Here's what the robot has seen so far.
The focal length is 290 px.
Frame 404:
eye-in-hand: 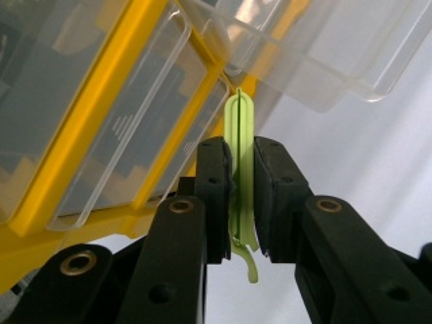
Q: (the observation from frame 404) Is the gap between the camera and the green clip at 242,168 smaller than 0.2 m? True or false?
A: true
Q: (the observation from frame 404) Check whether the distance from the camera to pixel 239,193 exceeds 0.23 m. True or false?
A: false
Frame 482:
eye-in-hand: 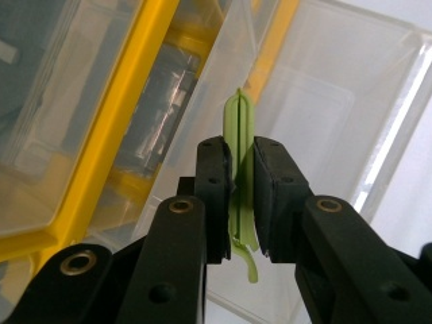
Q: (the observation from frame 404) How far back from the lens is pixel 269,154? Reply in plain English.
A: Somewhere near 0.097 m.
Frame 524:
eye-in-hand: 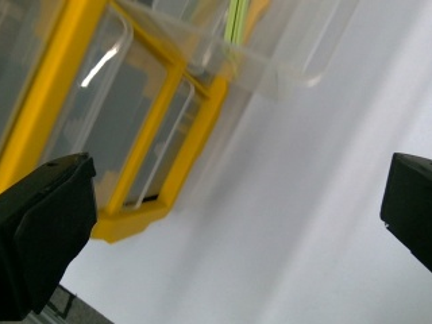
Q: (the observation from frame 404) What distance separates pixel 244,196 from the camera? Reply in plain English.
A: Roughly 0.107 m.
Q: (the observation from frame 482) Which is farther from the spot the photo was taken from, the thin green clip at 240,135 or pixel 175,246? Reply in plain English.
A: The thin green clip at 240,135 is deeper.
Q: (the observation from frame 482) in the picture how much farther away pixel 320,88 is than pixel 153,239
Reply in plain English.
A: Estimated 0.231 m.
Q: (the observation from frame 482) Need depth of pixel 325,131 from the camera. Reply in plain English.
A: Depth: 0.292 m.
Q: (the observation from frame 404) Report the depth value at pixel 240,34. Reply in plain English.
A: The depth is 0.136 m.
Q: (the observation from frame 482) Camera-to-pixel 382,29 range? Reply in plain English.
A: It's about 0.284 m away.
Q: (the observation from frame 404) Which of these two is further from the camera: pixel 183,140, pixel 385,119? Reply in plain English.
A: Pixel 385,119 is deeper.
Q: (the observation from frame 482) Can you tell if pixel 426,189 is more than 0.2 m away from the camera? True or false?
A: true
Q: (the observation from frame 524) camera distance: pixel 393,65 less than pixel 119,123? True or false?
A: false
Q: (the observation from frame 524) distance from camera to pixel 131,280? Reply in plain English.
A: The depth is 0.339 m.
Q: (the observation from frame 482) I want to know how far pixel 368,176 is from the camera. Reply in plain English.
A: 0.281 m from the camera.
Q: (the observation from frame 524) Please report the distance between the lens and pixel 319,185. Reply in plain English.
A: Roughly 0.296 m.
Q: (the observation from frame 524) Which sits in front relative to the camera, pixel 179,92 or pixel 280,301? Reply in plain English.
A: That would be pixel 179,92.
